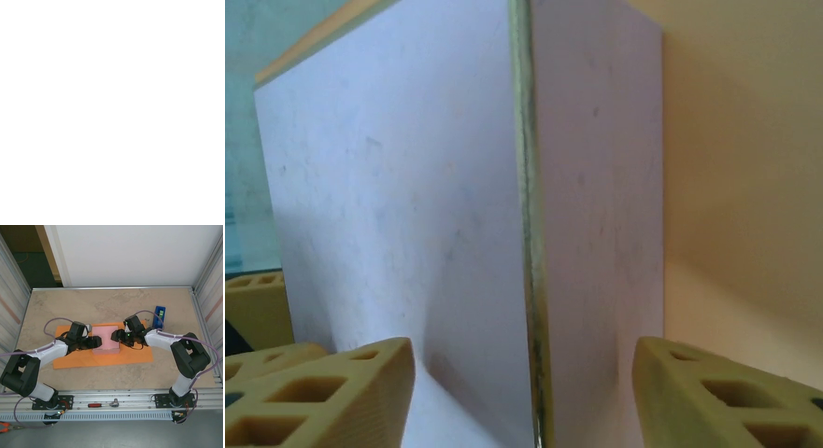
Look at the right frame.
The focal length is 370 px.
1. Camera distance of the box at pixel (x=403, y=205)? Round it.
9 cm
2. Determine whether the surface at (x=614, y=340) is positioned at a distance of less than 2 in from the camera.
No
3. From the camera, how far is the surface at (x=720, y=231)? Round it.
11 cm
